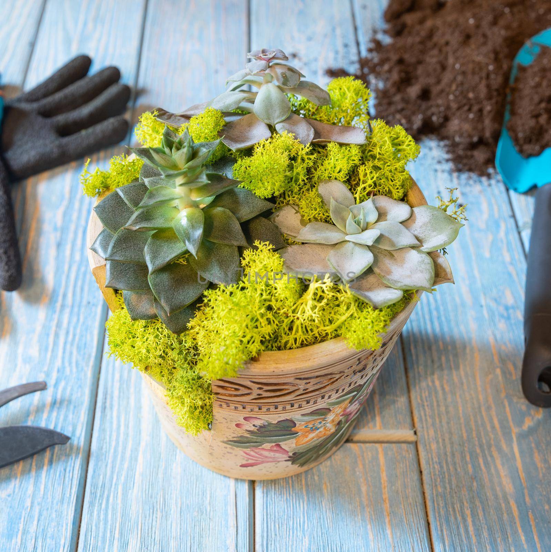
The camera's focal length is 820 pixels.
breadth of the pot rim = 7.0 inches.
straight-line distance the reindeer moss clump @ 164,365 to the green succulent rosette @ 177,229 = 3.4 inches.
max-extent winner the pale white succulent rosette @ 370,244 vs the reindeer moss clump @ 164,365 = The pale white succulent rosette.
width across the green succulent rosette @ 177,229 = 4.6 inches.
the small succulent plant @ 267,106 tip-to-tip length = 5.4 inches.
